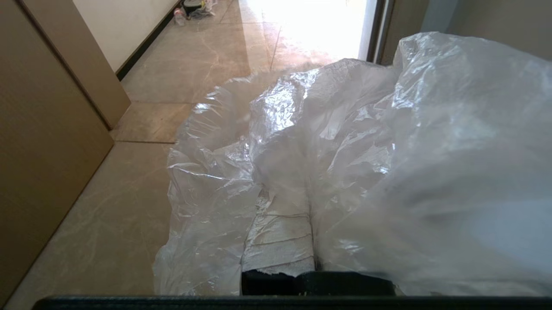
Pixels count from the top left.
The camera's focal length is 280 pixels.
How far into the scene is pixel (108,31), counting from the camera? It's roughly 1340 mm from the lens.
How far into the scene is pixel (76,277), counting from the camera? It's roughly 767 mm from the lens.
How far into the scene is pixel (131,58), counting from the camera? It's roughly 1504 mm from the lens.
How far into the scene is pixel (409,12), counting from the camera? It's roughly 641 mm from the lens.
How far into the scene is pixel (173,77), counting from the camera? It's roughly 1414 mm from the lens.
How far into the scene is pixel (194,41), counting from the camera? It's roughly 1660 mm from the lens.
